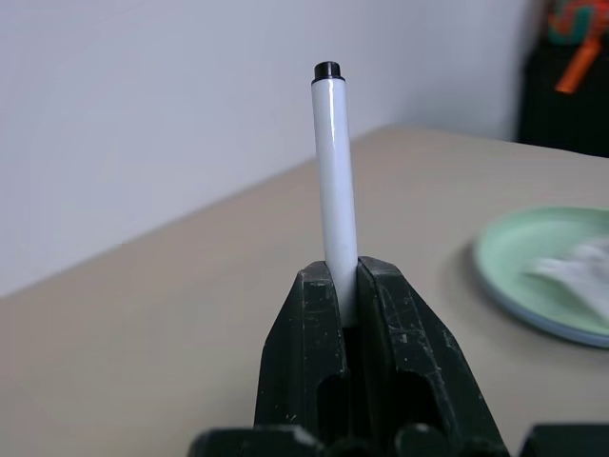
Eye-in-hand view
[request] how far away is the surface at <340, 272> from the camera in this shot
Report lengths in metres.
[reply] about 0.091 m
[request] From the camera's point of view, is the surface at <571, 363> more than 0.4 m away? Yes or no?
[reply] no
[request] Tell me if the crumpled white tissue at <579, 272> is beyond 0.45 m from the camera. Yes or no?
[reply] no
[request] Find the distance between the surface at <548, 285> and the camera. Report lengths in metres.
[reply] about 0.347 m
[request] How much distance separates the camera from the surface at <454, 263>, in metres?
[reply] about 0.408 m
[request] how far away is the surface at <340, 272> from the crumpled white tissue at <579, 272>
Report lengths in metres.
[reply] about 0.364 m
